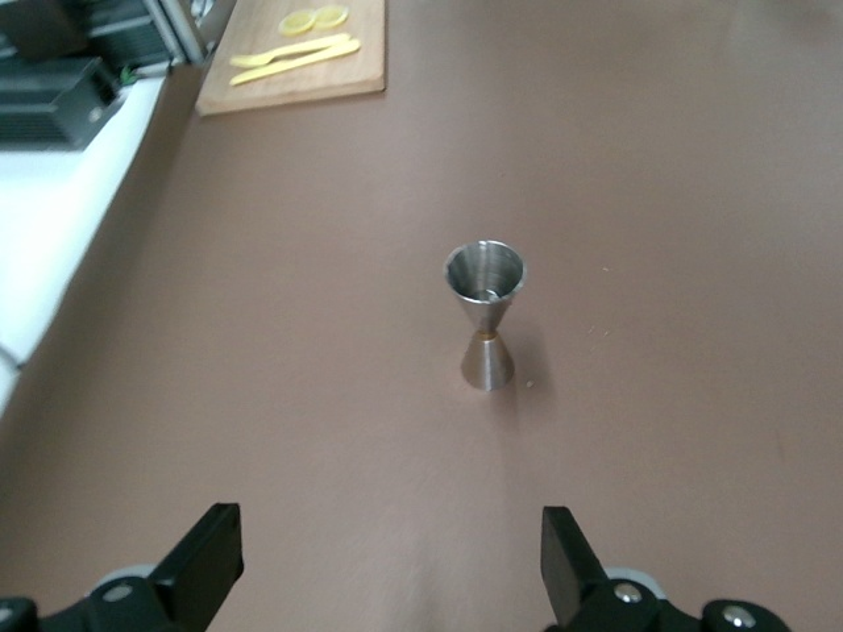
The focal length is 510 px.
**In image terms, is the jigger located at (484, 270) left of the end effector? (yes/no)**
No.

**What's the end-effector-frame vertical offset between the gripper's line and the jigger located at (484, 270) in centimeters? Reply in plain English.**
That's 8.1 centimeters up, gripper frame.

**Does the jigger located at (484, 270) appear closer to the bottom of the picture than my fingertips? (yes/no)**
No.

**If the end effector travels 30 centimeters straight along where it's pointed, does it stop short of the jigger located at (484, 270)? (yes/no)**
No.

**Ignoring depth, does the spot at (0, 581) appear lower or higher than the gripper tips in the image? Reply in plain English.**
In the image, the spot at (0, 581) appears lower than the gripper tips.

